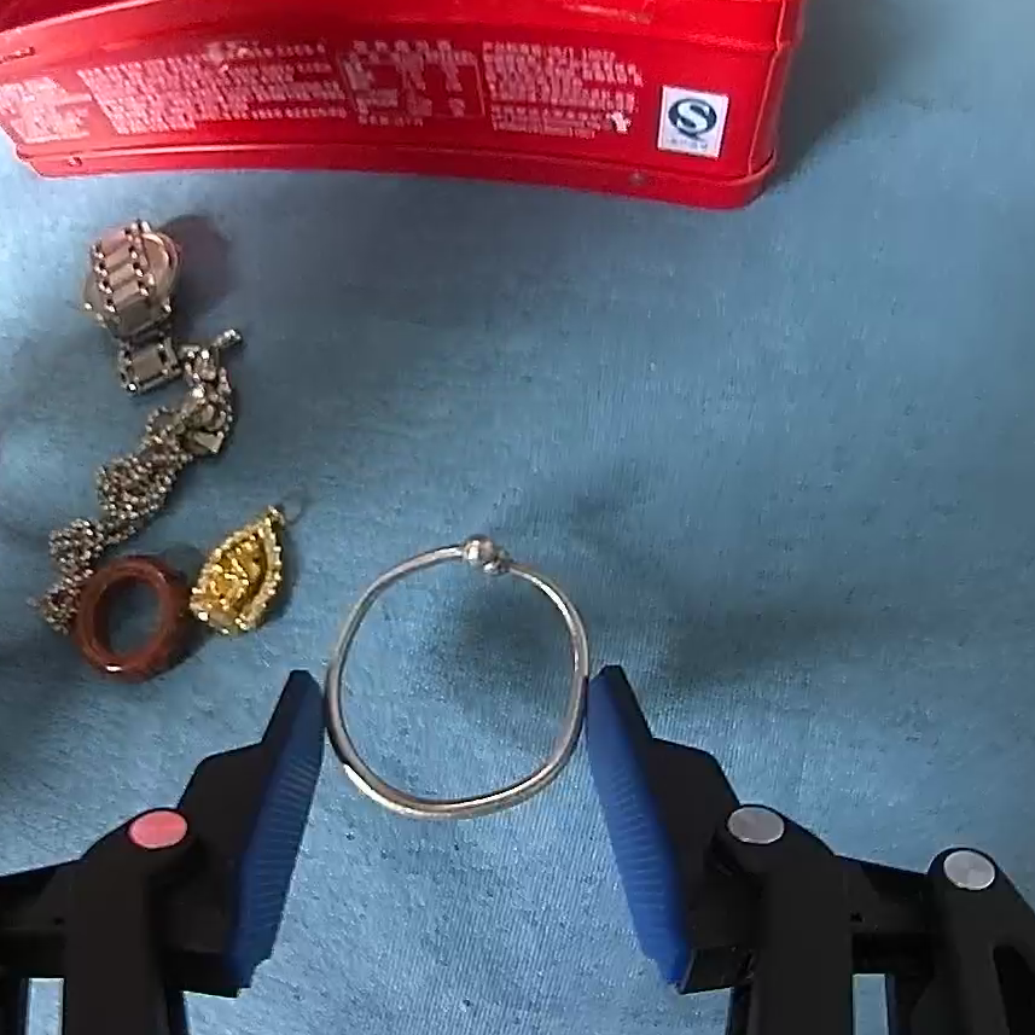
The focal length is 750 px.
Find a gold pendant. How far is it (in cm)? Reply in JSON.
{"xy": [243, 580], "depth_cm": 15.2}
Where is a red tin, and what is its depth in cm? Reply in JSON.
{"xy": [406, 97], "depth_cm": 16.1}
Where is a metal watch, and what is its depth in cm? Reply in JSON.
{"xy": [134, 278], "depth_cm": 17.5}
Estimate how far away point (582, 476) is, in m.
0.153
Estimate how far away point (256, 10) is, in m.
0.139
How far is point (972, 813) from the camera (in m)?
0.117
